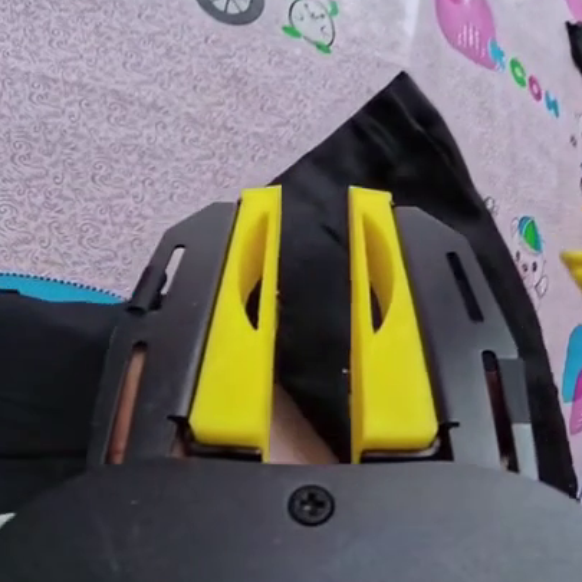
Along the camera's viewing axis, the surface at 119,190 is 25 cm out.
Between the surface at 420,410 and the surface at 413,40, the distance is 42 cm.
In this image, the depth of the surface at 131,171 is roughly 25 cm.
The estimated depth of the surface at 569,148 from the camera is 55 cm.
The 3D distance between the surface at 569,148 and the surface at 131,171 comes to 67 cm.
